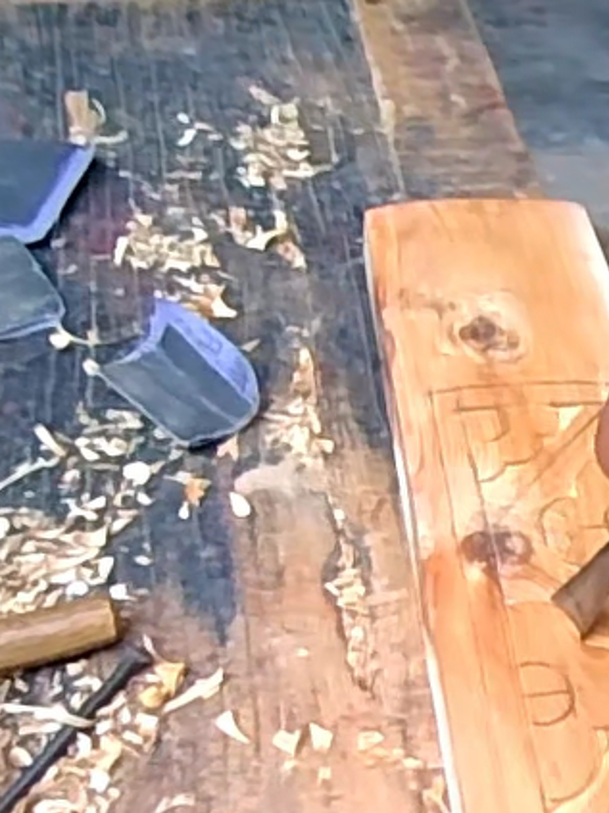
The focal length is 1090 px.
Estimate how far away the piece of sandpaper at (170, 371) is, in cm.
42.3
